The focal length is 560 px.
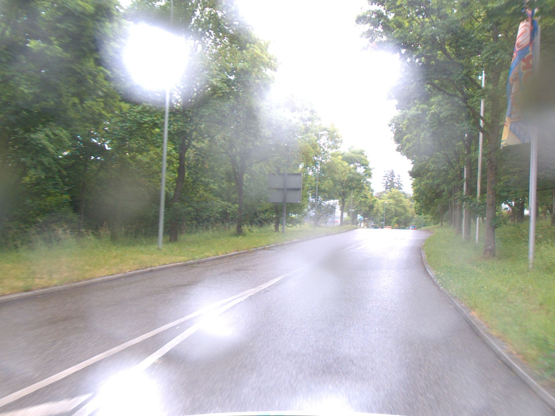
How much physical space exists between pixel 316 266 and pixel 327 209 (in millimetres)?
47583

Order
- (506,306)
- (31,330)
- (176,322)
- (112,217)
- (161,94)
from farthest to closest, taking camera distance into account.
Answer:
(112,217) > (161,94) > (506,306) > (176,322) > (31,330)

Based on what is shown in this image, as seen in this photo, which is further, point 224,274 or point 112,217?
point 112,217

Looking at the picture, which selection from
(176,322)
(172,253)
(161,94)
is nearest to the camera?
(176,322)

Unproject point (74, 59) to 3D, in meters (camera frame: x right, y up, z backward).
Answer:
(-4.57, 3.19, -12.51)

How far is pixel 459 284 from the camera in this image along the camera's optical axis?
10403 millimetres

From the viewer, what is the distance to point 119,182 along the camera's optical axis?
1477 inches

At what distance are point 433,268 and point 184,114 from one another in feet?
39.0

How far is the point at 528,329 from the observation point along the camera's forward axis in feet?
20.6

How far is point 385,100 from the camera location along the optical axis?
60.2 feet

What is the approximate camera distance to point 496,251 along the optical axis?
16.7m

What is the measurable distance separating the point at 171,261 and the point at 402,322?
31.5ft

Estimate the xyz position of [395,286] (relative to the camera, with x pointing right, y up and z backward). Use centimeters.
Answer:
(252, -160, -1196)

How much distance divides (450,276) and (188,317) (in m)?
6.14

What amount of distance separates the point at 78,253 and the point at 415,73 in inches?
434

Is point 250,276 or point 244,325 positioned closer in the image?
point 244,325

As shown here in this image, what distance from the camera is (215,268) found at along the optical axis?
52.0 ft

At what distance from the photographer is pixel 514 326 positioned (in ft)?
21.8

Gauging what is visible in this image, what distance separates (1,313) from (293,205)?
123 ft

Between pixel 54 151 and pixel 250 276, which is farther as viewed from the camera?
pixel 54 151

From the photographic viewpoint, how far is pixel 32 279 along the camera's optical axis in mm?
10676

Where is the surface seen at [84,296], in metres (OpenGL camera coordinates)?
(-3.47, -1.51, -10.01)

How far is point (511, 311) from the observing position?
24.9ft
